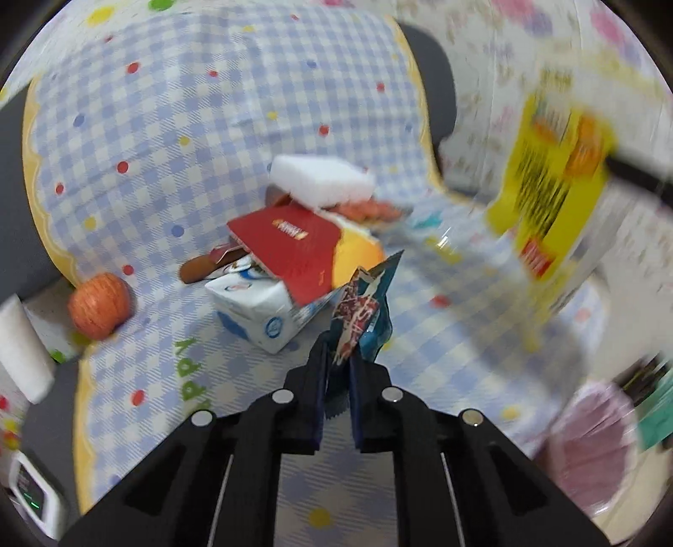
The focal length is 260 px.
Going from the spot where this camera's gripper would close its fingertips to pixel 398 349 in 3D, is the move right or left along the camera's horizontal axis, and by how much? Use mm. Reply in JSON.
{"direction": "right", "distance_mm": 43}

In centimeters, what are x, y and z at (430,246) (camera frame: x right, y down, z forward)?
(10.7, -4.3, 28.1)

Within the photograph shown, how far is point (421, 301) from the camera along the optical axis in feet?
0.68

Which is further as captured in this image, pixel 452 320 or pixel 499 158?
pixel 499 158

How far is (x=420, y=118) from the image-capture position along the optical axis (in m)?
0.36

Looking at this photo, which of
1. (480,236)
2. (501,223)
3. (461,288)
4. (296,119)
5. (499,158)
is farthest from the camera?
(499,158)

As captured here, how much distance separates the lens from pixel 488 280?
0.758ft

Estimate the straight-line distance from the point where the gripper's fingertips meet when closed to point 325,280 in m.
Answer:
0.05

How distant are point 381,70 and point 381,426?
0.45m

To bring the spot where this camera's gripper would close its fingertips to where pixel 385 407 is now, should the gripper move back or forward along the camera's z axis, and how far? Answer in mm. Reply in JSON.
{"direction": "back", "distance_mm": 56}

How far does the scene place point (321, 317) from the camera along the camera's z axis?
198 millimetres

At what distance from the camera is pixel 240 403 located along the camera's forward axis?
0.15 m

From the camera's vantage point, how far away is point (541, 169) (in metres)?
0.12

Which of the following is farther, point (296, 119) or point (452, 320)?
point (296, 119)

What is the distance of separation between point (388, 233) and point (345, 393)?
0.23 metres

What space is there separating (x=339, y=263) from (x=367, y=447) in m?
0.13

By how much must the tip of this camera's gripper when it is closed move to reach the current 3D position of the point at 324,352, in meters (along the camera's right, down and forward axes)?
(-0.005, -0.006, -0.024)

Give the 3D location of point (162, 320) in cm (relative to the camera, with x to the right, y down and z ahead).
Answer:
(-17.4, 3.6, 21.6)

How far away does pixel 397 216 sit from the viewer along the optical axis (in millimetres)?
248

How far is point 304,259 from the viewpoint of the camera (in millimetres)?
176

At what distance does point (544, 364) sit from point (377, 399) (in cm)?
16.8

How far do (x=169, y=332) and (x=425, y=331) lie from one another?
22.2 centimetres

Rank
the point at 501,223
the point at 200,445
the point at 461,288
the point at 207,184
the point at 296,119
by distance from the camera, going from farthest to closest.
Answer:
1. the point at 296,119
2. the point at 207,184
3. the point at 461,288
4. the point at 501,223
5. the point at 200,445

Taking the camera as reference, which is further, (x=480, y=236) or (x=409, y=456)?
(x=480, y=236)

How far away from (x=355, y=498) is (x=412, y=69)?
54.0cm

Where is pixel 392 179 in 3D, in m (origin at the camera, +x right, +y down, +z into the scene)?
(0.092, -0.169, 0.391)

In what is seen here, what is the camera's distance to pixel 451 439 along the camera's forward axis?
2.48 inches
